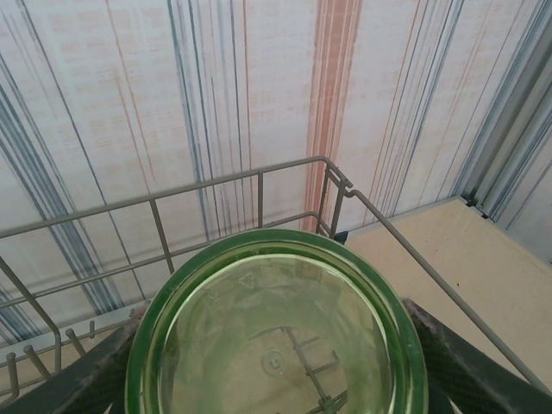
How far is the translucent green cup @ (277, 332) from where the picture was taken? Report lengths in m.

0.088m

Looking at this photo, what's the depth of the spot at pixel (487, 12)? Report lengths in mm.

346mm

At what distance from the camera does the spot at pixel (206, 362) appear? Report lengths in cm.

7.9cm

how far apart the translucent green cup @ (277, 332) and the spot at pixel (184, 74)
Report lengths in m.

0.235m

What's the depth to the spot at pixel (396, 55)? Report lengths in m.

0.335m

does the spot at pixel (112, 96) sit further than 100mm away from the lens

Yep

